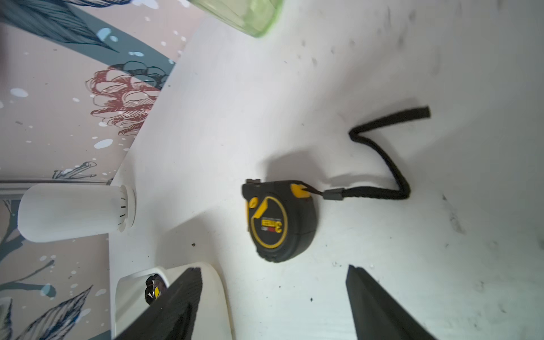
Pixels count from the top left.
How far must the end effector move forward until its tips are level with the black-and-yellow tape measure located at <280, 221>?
0.053 meters
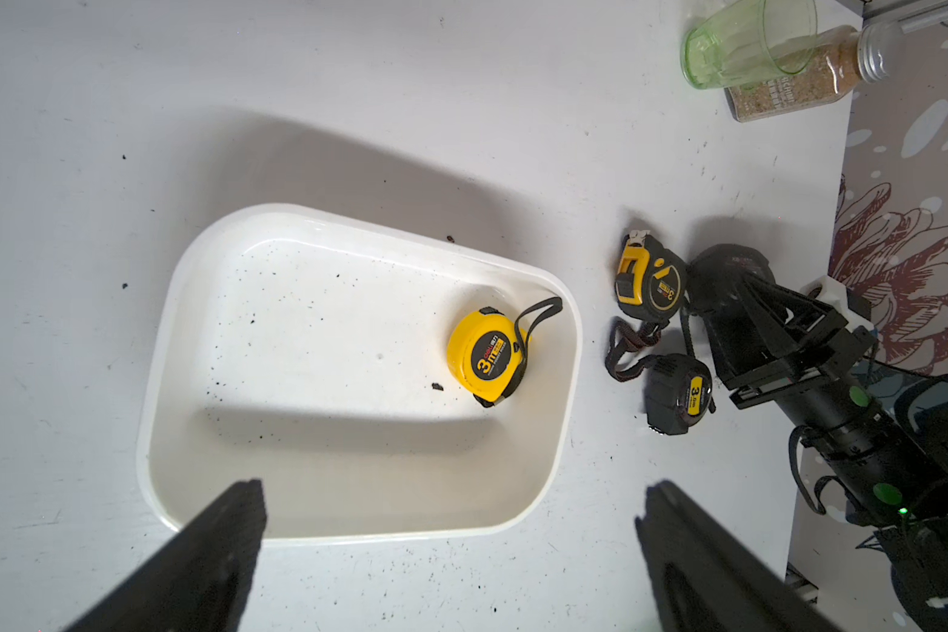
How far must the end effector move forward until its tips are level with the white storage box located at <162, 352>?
0.088 meters
